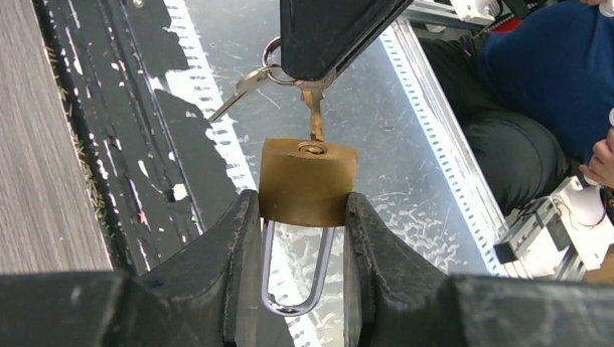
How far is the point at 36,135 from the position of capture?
0.944 feet

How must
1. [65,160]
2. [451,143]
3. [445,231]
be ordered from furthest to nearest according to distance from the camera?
[451,143] → [445,231] → [65,160]

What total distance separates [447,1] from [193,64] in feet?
2.17

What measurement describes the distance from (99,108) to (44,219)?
9.3cm

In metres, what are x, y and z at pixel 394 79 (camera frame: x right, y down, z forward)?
(0.128, -0.139, 0.638)

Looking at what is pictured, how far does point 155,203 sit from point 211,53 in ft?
0.55

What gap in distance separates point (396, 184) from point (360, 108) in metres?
0.11

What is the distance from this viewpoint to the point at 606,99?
805 mm

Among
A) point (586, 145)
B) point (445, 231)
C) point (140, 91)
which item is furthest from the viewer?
point (586, 145)

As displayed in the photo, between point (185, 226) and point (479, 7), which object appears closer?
point (185, 226)

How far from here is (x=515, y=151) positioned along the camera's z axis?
755mm

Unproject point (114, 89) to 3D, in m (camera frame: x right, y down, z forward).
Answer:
(-0.152, -0.067, 0.338)

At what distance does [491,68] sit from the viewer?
96.2 cm

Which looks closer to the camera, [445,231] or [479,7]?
[445,231]

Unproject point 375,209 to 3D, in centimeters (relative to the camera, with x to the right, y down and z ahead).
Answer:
(7.8, 4.1, 49.6)

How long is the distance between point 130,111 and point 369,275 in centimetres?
30.8

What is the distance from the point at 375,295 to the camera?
0.234ft

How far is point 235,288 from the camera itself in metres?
0.09

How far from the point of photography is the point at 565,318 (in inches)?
1.31

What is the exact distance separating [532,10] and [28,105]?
3.283ft

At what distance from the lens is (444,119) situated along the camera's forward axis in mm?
696

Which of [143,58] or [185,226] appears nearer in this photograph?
[185,226]

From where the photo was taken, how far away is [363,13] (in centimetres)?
11.1
